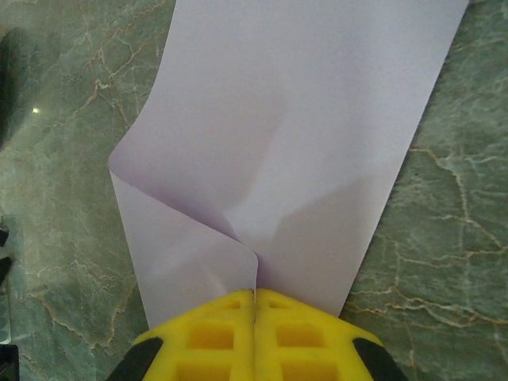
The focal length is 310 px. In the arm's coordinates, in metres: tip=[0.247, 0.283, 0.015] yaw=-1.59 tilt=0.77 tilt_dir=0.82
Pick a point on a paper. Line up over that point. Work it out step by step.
Paper: at (265, 146)
Spot straight below the gripper: (261, 303)
Error right in the image ≈ 0.003 m
Error up in the image ≈ 0.048 m
Image right, in the arm's axes = (cos(yaw), sin(yaw)) = (cos(-1.59), sin(-1.59)) = (-0.019, -1.000)
Image up, in the arm's axes = (-sin(yaw), cos(yaw)) = (1.000, -0.019)
Move = error right * image right + error up * image up = 0.003 * (-0.019, -1.000) + 0.048 * (1.000, -0.019) = (0.048, -0.004) m
New position = tip + move = (0.247, 0.283) + (0.048, -0.004) = (0.295, 0.279) m
Length of the move = sqrt(0.048^2 + (-0.004)^2) = 0.048 m
Lined up already (within 0.02 m)? 0.048 >= 0.02, so no
